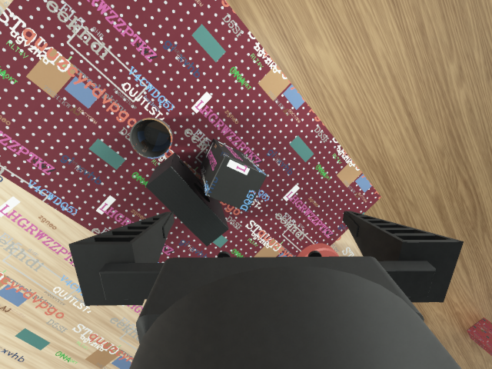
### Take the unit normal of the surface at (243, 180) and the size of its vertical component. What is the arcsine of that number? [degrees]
90

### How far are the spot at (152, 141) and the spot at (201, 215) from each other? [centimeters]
13.2

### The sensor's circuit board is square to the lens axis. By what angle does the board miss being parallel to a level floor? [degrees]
22

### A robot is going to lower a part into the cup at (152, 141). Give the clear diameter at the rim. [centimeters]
4.5

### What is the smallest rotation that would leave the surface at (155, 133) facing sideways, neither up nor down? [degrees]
90

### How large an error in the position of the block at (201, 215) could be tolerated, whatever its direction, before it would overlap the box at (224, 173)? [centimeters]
1.5

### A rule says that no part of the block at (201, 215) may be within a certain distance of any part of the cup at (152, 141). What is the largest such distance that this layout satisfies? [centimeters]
1.2

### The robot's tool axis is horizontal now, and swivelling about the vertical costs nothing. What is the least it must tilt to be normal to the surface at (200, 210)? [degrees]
90

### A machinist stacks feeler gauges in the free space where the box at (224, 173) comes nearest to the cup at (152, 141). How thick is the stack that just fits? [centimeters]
5.1

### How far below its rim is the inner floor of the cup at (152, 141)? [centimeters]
5.6

